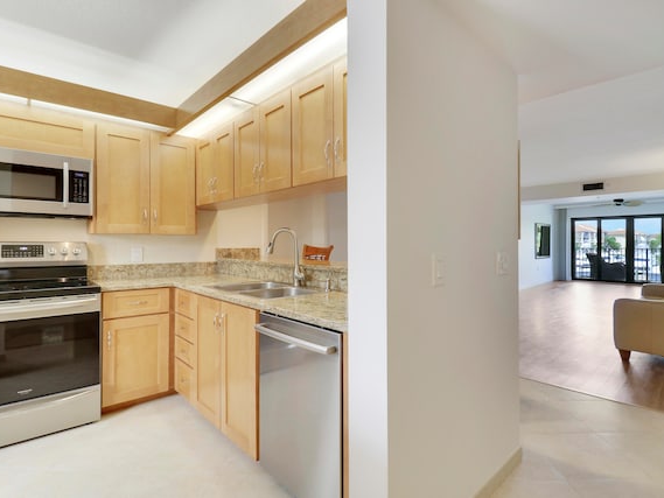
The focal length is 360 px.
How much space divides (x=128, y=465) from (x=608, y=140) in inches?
210

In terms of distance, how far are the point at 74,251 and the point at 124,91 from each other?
134 centimetres

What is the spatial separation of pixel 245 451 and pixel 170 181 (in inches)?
91.3

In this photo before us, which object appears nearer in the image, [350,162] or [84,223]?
[350,162]

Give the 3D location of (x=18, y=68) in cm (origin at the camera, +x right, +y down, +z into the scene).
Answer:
(-219, -126, 258)

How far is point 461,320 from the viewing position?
5.06 feet

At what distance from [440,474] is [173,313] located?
7.46 ft

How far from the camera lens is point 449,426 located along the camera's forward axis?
1465 mm

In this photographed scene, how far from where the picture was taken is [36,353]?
90.9 inches

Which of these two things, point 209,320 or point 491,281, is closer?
point 491,281

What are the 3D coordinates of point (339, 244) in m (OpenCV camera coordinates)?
(0.06, -0.04, 2.83)

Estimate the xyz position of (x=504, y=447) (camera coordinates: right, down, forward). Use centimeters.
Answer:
(92, 105, 186)

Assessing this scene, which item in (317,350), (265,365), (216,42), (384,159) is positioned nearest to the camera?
(384,159)

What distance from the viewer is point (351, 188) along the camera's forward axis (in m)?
1.30

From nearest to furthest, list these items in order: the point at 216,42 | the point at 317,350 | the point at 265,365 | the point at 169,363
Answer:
the point at 317,350 → the point at 265,365 → the point at 216,42 → the point at 169,363

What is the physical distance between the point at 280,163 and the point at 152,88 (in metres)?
1.47

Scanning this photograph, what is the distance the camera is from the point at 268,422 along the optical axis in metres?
1.77

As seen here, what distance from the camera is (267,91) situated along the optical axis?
2281 millimetres

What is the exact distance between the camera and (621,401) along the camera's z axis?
2.68m

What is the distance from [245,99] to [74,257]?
6.15 ft

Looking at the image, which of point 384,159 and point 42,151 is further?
point 42,151

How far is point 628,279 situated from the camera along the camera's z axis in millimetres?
9536

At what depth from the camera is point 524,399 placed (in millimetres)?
2760
